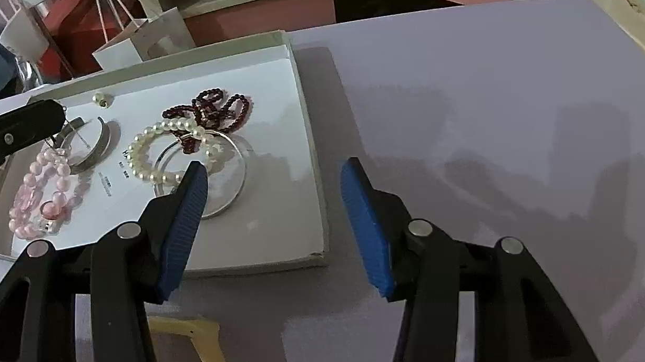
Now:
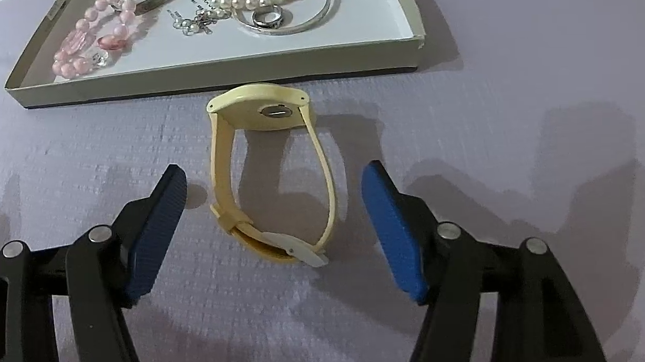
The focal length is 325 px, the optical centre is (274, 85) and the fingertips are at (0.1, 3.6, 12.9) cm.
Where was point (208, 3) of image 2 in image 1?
[132, 172]
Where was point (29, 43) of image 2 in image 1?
out of view
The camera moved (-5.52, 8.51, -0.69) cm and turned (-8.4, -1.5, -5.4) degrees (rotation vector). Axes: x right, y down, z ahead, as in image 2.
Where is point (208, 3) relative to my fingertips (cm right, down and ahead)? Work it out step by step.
Match in image 1: (132, 172)
Lens distortion: too large to triangulate
Estimated depth ≈ 24.5 cm
Right of the camera ≈ -5.2 cm
Down from the camera ≈ -6.5 cm
From the fingertips = (right, down, depth) - fingertips = (-5.2, -6.5, 24.5) - (0.1, 3.6, 12.9) = (-5.3, -10.1, 11.6) cm
Would the fingertips close on that exact spot? no
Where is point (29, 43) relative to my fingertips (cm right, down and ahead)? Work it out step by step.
Match in image 1: out of view, so can't triangulate
Estimated depth ≈ 22.0 cm
Right of the camera ≈ -21.2 cm
Down from the camera ≈ -3.7 cm
From the fingertips = (right, down, depth) - fingertips = (-21.2, -3.7, 22.0) - (0.1, 3.6, 12.9) = (-21.3, -7.3, 9.1) cm
Would the fingertips close on that exact spot? no
